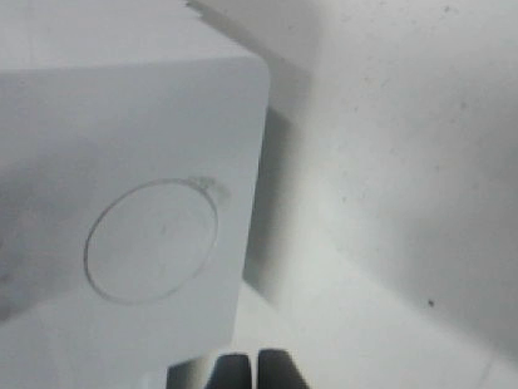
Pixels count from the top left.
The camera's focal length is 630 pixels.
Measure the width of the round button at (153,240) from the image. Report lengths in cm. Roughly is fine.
~3 cm
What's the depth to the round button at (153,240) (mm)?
~146 mm
